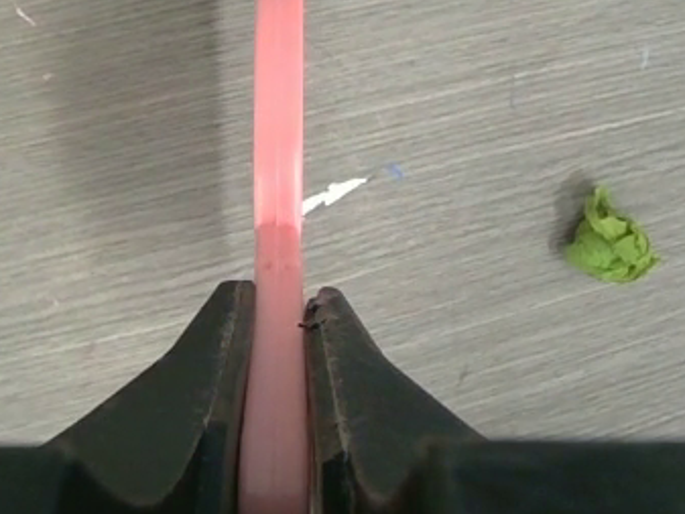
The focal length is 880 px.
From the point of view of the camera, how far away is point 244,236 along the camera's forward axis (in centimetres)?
33.8

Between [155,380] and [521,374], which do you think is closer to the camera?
[155,380]

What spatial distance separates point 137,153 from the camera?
1.051 feet

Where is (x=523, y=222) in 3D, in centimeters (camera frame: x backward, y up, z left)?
(-36.6, 1.5, -7.4)

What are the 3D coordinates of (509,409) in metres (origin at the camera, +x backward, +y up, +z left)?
(-0.389, -0.065, -0.071)

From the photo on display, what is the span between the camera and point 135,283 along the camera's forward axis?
33.4cm

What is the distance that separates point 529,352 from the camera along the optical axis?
38.4 cm

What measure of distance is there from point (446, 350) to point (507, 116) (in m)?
0.100

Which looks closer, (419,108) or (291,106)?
(291,106)

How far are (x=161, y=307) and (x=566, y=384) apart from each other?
0.179 m

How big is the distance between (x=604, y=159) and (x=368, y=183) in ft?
0.332

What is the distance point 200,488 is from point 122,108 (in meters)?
0.259

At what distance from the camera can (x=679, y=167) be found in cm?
37.7

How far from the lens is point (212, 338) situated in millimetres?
116

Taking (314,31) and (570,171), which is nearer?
(314,31)

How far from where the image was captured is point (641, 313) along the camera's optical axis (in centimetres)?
39.2

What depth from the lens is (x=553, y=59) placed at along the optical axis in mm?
350

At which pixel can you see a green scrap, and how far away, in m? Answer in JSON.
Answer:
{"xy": [610, 240], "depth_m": 0.349}
